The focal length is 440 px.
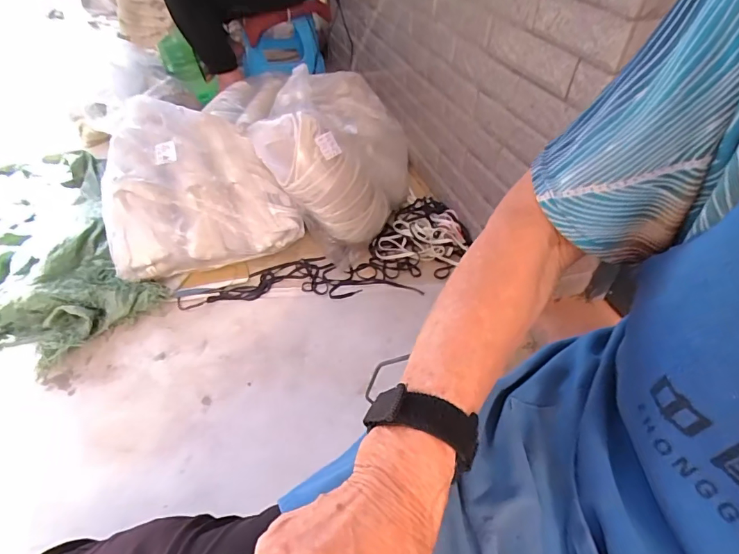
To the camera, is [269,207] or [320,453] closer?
[320,453]

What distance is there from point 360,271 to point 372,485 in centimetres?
82.6

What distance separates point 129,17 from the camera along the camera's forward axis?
1.570m

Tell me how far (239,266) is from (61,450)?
491 millimetres

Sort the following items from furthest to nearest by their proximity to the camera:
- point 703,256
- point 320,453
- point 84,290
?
point 84,290
point 320,453
point 703,256

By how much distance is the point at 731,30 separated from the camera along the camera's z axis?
7.62 inches

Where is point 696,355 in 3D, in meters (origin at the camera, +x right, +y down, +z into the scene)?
(0.155, 0.037, 0.210)

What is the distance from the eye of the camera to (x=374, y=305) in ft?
3.085

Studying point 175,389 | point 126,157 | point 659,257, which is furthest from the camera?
point 126,157

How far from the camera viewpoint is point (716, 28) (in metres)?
0.198

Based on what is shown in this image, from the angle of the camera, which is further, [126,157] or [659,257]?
[126,157]

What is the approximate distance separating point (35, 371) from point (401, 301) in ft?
2.374

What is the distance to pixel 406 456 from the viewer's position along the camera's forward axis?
0.225 m

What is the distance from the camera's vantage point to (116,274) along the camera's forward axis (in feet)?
3.186

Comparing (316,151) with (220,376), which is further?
(316,151)

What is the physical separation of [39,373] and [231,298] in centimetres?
37.3

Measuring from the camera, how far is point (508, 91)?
813 millimetres

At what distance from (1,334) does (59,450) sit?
342 millimetres

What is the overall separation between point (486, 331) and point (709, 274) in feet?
0.364

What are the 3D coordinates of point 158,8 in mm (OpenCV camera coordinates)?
(-730, -930, 1530)

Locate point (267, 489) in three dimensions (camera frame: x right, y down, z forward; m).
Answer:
(-0.157, 0.327, 0.679)

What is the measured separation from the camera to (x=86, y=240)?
103.7 centimetres

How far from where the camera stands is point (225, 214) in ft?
3.288
